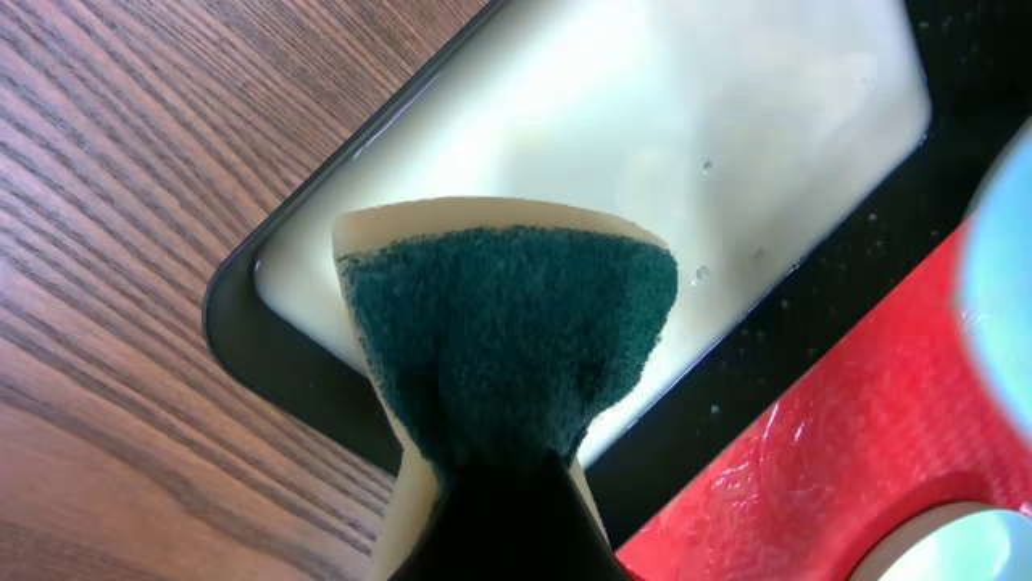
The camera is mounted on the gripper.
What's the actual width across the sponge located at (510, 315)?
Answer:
38 millimeters
